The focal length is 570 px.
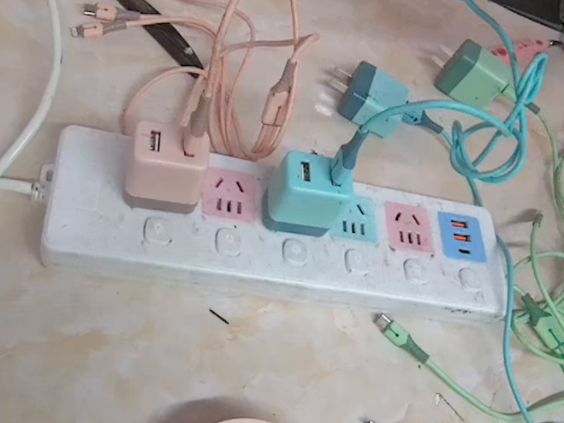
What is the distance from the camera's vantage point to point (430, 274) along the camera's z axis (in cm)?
38.1

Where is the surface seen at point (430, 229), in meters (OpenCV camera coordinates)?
(0.100, 0.012, 0.399)

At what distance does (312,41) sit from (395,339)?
0.243 meters

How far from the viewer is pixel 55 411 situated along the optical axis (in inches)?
11.25

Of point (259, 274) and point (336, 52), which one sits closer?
point (259, 274)

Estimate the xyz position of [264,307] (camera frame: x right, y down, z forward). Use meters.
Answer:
(-0.012, 0.057, 0.359)

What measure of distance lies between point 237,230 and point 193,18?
0.186 m

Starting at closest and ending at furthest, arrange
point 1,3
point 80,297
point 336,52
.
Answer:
1. point 80,297
2. point 1,3
3. point 336,52

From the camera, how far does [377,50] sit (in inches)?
20.39

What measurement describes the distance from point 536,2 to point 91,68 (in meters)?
0.281

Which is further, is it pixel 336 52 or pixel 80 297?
pixel 336 52

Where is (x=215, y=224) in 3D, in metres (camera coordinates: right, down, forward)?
(-0.040, 0.008, 0.338)

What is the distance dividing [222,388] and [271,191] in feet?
0.363

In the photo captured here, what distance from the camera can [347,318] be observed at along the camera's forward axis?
378 millimetres

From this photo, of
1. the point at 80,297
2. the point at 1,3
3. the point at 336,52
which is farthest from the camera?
the point at 336,52

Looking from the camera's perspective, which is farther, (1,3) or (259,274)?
(1,3)

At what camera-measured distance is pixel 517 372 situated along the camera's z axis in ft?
1.339

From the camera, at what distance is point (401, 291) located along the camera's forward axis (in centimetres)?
36.5

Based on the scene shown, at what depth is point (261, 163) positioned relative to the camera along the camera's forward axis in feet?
1.224

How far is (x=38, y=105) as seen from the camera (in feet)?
1.201

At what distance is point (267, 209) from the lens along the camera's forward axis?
0.357 metres

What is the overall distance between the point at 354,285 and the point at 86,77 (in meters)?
0.223

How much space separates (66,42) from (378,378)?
0.985 ft
